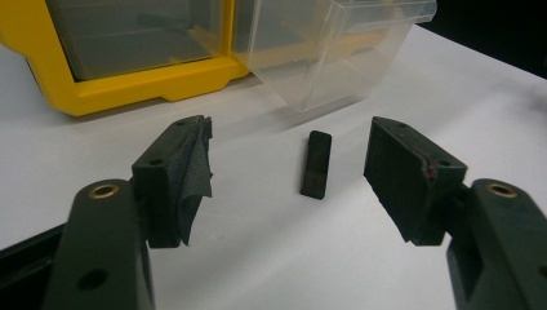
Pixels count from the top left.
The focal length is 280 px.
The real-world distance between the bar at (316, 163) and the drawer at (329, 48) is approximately 7.7 cm.
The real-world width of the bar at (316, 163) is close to 1.8 cm.
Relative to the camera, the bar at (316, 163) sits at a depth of 20.0 cm.
